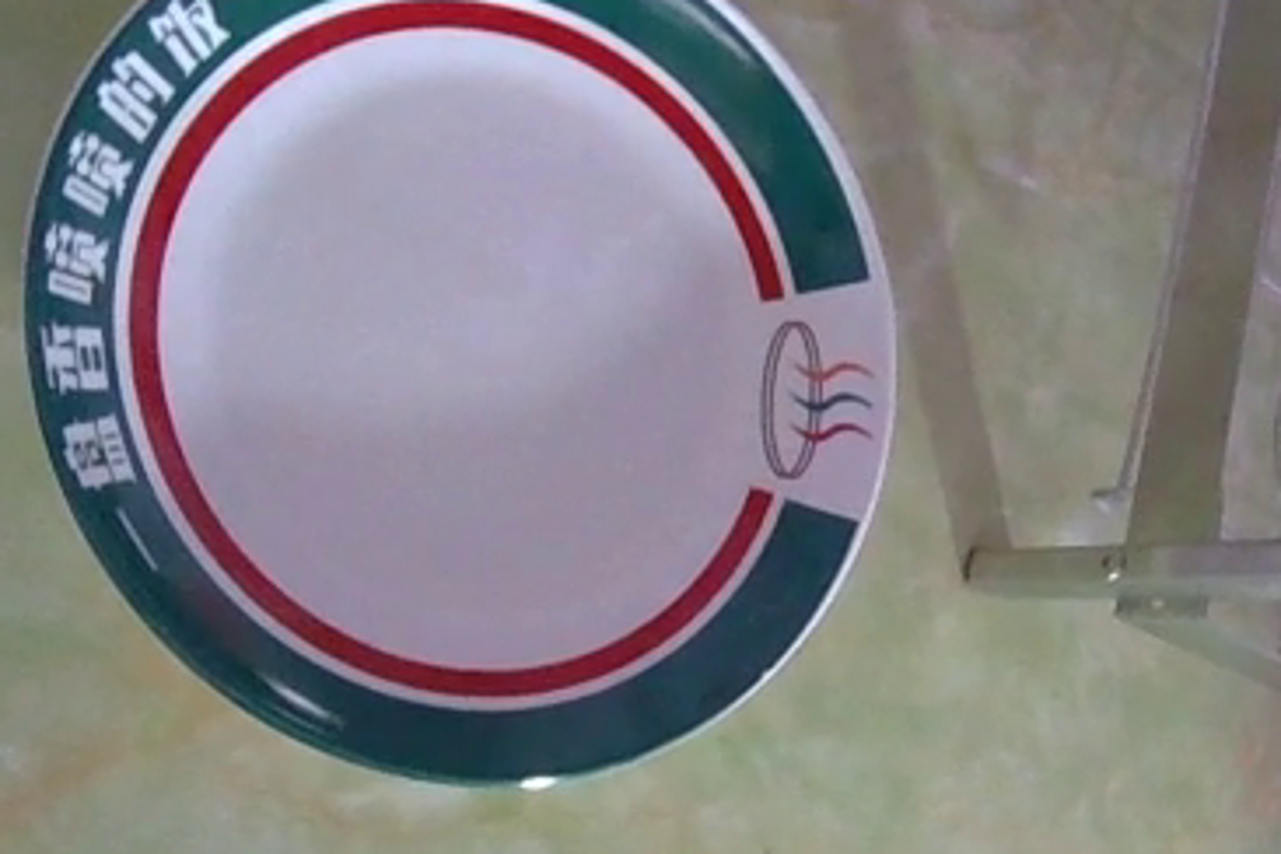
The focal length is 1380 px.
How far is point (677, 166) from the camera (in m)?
0.347
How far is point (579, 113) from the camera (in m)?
0.334
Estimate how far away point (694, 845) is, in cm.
34.4
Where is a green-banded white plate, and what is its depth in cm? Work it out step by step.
Position in the image: (456, 320)
Endpoints: (26, 332), (894, 332)
Span in the image = 894 - 26 = 868 px
Actual span ≈ 19.9 cm
Depth = focal length × actual span / span in the image = 1380 × 19.9 / 868 = 31.6 cm
